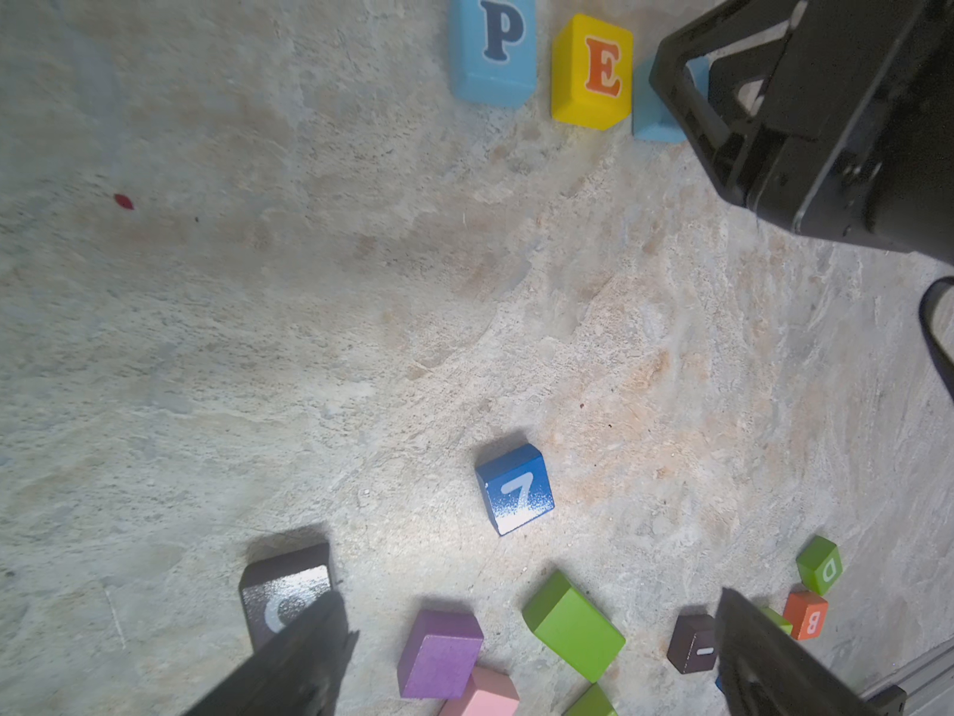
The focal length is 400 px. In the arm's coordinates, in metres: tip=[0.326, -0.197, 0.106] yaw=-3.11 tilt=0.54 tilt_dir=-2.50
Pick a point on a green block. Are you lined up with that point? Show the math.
Green block: pixel (564, 620)
Spot straight below the gripper: (441, 465)
Error right in the image ≈ 0.056 m
Error up in the image ≈ -0.083 m
Image right, in the arm's axes = (cos(yaw), sin(yaw)) = (cos(-3.11), sin(-3.11)) = (-1.000, -0.032)
Image up, in the arm's axes = (-sin(yaw), cos(yaw)) = (0.032, -1.000)
Move = error right × image right + error up × image up = 0.056 × (-1.000, -0.032) + (-0.083) × (0.032, -1.000) = (-0.059, 0.081) m
Target = tip + move = (0.326, -0.197) + (-0.059, 0.081) = (0.267, -0.116) m
Distance to move = √((-0.059)² + 0.081²) = 0.100 m
Lined up (within 0.02 m)? 0.100 ≥ 0.02, so no
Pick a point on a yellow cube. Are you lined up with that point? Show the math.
Yellow cube: pixel (592, 63)
Spot straight below the gripper: (441, 465)
Error right in the image ≈ 0.060 m
Error up in the image ≈ 0.151 m
Image right, in the arm's axes = (cos(yaw), sin(yaw)) = (cos(-3.11), sin(-3.11)) = (-1.000, -0.032)
Image up, in the arm's axes = (-sin(yaw), cos(yaw)) = (0.032, -1.000)
Move = error right × image right + error up × image up = 0.060 × (-1.000, -0.032) + 0.151 × (0.032, -1.000) = (-0.055, -0.153) m
Target = tip + move = (0.326, -0.197) + (-0.055, -0.153) = (0.271, -0.350) m
Distance to move = √((-0.055)² + (-0.153)²) = 0.163 m
Lined up (within 0.02 m)? 0.163 ≥ 0.02, so no
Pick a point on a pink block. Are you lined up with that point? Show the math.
Pink block: pixel (492, 692)
Spot straight below the gripper: (441, 465)
Error right in the image ≈ 0.019 m
Error up in the image ≈ -0.108 m
Image right, in the arm's axes = (cos(yaw), sin(yaw)) = (cos(-3.11), sin(-3.11)) = (-1.000, -0.032)
Image up, in the arm's axes = (-sin(yaw), cos(yaw)) = (0.032, -1.000)
Move = error right × image right + error up × image up = 0.019 × (-1.000, -0.032) + (-0.108) × (0.032, -1.000) = (-0.022, 0.107) m
Target = tip + move = (0.326, -0.197) + (-0.022, 0.107) = (0.304, -0.090) m
Distance to move = √((-0.022)² + 0.107²) = 0.109 m
Lined up (within 0.02 m)? 0.109 ≥ 0.02, so no
